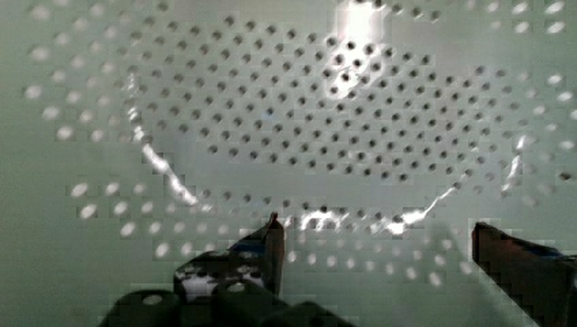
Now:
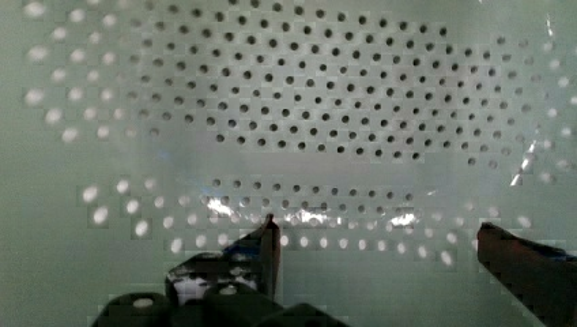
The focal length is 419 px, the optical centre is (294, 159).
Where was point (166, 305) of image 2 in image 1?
on the gripper
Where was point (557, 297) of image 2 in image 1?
on the gripper
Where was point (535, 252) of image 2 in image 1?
on the gripper
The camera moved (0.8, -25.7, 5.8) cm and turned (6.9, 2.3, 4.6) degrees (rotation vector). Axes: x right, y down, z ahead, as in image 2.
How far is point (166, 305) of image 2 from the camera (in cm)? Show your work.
Same point in image 1: it moves with the camera, so can't triangulate
Depth by eye ≈ 9.7 cm
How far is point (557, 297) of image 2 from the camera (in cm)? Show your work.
Same point in image 1: it moves with the camera, so can't triangulate
Depth by eye ≈ 12.2 cm
